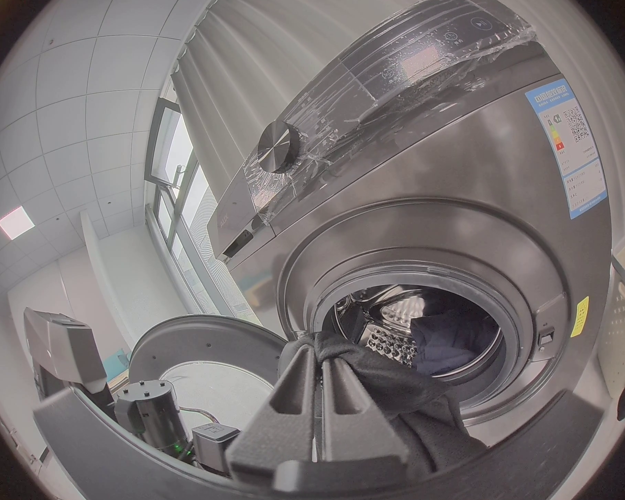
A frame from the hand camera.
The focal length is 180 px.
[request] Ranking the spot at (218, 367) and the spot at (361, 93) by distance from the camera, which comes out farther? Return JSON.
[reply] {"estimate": "spot at (218, 367)"}
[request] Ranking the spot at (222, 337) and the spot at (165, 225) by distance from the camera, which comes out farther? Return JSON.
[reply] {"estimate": "spot at (165, 225)"}
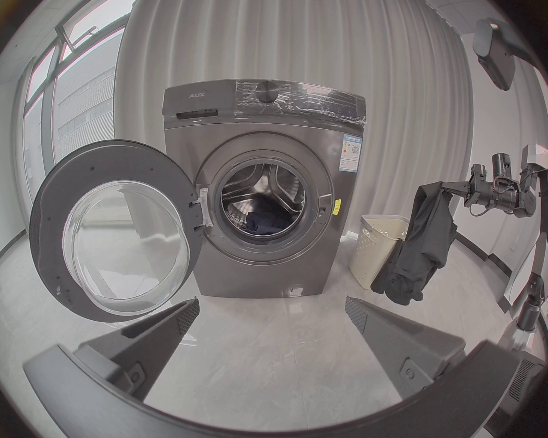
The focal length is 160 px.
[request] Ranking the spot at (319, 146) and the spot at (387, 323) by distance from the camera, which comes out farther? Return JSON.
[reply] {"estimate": "spot at (319, 146)"}
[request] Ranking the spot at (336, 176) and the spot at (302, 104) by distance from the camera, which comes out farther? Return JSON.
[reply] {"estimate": "spot at (336, 176)"}
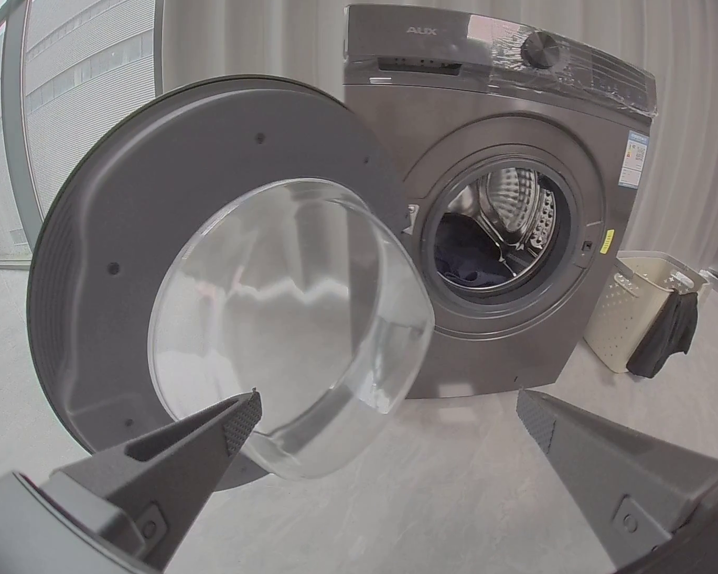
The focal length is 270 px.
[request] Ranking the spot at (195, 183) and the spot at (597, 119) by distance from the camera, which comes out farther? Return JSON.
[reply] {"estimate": "spot at (597, 119)"}
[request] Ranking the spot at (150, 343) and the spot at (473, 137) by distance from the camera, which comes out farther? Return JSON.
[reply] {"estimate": "spot at (473, 137)"}
